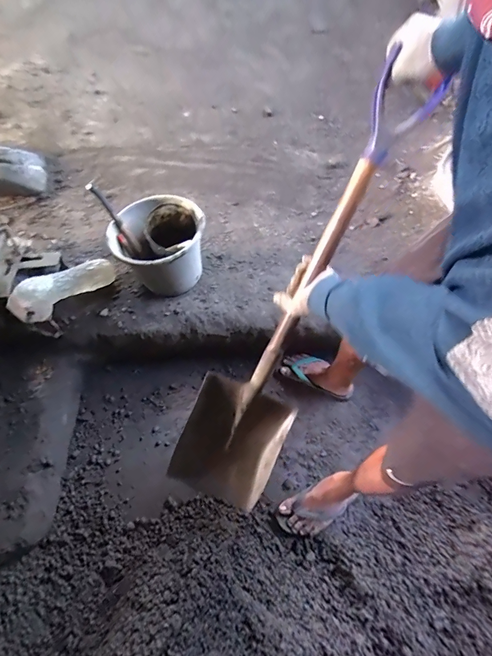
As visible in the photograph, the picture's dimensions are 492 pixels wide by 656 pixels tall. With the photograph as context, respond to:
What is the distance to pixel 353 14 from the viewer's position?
190.3cm

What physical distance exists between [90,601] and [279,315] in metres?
0.858

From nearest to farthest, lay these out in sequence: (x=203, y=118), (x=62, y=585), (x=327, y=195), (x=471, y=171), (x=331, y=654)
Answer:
(x=471, y=171)
(x=331, y=654)
(x=62, y=585)
(x=327, y=195)
(x=203, y=118)

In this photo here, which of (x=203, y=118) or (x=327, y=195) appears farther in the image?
(x=203, y=118)

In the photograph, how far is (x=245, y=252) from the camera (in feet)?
3.879

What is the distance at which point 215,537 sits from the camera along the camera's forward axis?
2.894ft

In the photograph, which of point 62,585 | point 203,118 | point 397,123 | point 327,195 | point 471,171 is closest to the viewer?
point 471,171

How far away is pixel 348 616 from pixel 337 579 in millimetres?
76

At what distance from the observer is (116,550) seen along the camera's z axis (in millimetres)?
920

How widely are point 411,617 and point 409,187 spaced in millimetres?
1310

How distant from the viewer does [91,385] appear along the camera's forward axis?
1.121 metres

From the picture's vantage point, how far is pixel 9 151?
4.231ft

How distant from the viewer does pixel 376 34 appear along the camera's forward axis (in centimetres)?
180.8

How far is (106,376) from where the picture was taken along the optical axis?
3.708ft

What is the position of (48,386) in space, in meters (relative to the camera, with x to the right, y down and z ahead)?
(-0.557, 0.166, 1.003)

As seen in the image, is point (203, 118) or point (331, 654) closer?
point (331, 654)

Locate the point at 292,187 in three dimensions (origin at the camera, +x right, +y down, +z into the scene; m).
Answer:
(0.177, -0.534, 1.355)

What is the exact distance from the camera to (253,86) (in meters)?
1.580

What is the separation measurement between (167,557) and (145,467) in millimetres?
259

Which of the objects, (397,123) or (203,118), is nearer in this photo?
(397,123)

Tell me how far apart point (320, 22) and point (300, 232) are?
4.671 feet

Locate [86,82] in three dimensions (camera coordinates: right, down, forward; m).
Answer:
(-0.685, -1.055, 1.530)

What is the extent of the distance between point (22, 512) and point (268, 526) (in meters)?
0.631
